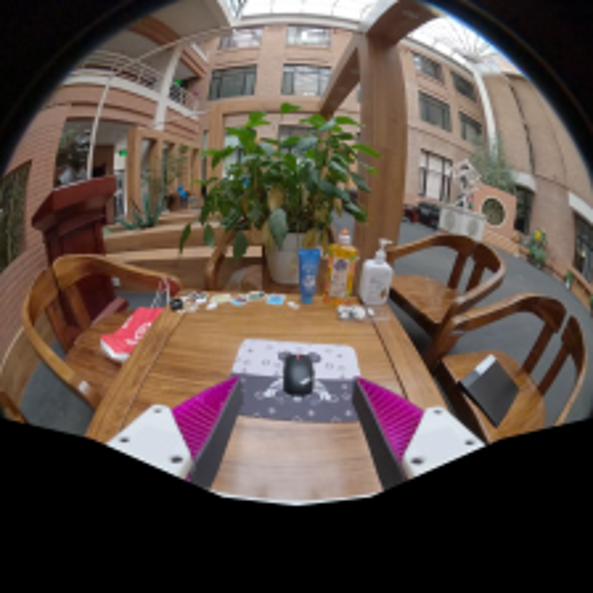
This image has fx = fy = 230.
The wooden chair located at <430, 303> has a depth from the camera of 106.2 cm.
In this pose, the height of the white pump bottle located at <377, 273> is 16.9 cm.
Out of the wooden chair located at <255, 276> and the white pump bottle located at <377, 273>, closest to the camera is the white pump bottle.
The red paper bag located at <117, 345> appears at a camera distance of 59.0 cm.
